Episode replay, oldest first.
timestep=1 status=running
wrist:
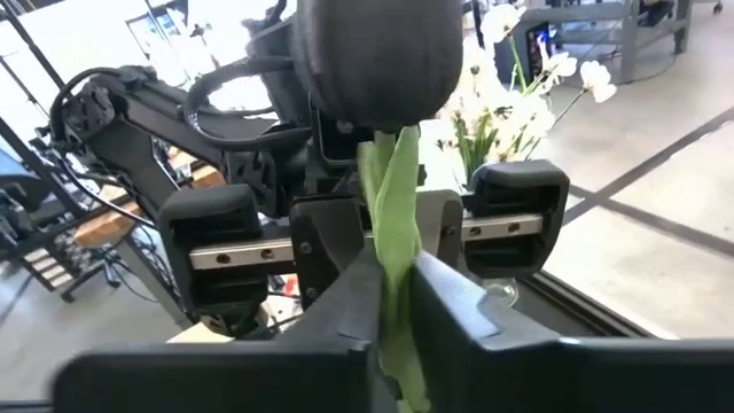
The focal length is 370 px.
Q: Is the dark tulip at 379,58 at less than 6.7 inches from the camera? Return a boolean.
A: true
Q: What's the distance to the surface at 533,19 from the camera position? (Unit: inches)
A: 124.0 inches
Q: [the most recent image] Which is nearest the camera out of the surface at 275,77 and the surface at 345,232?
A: the surface at 345,232
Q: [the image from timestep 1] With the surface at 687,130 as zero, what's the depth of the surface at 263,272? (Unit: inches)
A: -74.1 inches
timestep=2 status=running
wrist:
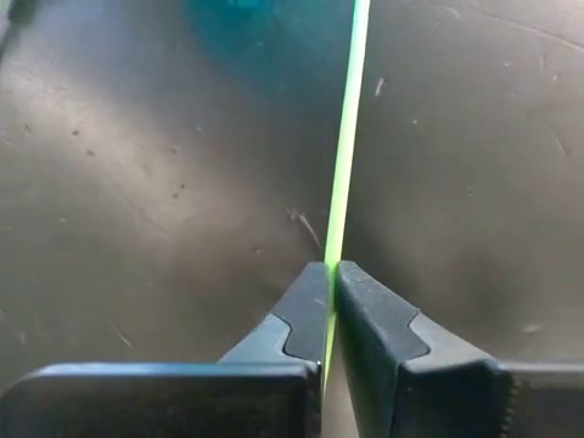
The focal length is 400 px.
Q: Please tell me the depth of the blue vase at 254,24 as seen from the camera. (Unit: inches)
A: 5.8 inches
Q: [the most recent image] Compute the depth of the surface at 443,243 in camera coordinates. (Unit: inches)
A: 5.3 inches
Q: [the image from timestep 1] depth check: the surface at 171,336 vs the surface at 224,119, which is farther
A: the surface at 171,336
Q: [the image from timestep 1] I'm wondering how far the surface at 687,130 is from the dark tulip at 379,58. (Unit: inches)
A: 106.7 inches
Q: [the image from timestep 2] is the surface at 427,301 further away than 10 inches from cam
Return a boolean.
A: false
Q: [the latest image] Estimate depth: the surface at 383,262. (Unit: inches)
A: 5.4 inches
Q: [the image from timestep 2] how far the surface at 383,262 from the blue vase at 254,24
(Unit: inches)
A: 3.9 inches
